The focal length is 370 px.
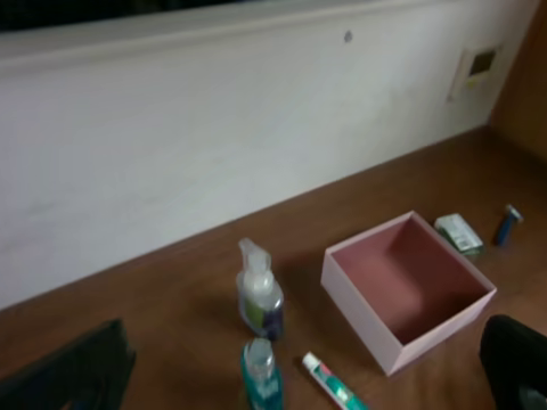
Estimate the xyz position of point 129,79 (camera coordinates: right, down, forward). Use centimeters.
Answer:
(-18.7, -16.5, 50.3)

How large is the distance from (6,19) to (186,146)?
0.256m

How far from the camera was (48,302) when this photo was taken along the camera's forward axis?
65.0 centimetres

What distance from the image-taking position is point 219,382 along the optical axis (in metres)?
0.544

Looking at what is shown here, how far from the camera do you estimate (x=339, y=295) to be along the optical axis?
0.604 m

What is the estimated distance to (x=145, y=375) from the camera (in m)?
0.556

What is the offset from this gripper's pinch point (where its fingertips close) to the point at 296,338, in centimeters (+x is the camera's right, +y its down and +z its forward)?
(3.0, 17.9, 49.2)

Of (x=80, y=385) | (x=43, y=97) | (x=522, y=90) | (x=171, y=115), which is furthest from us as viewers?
(x=522, y=90)

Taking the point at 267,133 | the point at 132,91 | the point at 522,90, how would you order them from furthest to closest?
the point at 522,90 > the point at 267,133 > the point at 132,91

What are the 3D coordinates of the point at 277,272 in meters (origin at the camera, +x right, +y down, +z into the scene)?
(0.009, 0.124, 0.678)

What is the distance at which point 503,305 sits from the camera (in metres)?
0.612

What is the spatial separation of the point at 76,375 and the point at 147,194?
580mm

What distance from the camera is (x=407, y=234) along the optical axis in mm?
677

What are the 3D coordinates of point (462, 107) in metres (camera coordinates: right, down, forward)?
(0.491, -0.254, 0.918)

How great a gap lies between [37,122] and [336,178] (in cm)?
57.2

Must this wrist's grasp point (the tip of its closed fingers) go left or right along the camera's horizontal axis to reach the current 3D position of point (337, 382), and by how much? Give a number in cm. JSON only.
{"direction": "right", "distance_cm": 8.3}

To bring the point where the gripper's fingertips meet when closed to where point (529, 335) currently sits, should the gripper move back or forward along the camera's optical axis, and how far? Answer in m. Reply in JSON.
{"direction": "back", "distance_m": 0.022}

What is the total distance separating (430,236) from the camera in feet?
2.055

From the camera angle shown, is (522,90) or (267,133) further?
(522,90)

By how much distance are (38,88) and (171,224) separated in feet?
1.009

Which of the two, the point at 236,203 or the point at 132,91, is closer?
the point at 132,91

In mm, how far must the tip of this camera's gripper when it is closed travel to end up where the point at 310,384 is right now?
499

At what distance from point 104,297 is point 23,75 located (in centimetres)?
36.5

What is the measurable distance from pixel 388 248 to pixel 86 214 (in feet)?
1.705

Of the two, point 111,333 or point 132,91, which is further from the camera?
point 132,91

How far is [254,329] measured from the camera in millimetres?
562

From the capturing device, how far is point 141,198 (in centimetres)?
63.1
